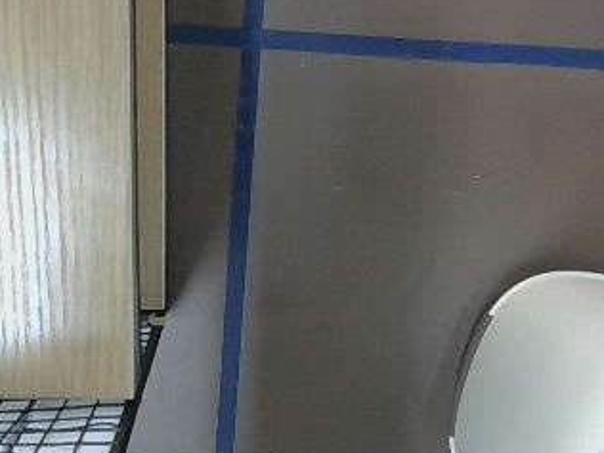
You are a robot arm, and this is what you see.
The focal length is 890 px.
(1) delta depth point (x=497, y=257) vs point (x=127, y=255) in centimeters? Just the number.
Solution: 10.6
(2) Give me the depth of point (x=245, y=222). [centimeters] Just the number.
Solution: 47.4
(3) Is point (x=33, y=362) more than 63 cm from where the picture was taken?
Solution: nope
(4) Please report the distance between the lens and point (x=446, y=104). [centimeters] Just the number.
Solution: 47.9
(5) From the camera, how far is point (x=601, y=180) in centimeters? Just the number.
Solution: 48.9
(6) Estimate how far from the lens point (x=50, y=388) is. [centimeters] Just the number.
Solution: 38.3
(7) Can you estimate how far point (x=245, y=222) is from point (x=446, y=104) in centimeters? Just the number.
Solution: 12.3
